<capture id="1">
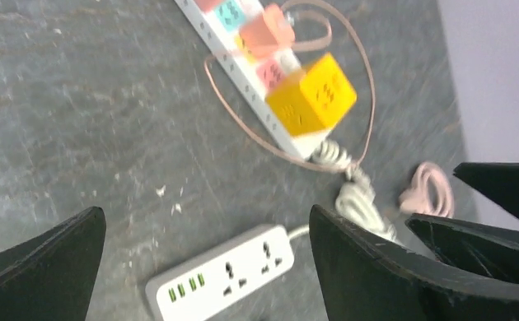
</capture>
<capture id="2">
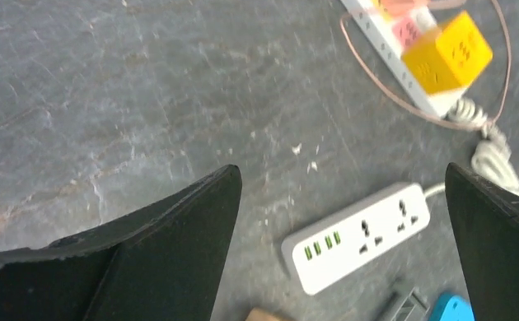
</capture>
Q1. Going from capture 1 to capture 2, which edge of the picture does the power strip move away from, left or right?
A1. Left.

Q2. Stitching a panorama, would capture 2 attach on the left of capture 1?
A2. Yes.

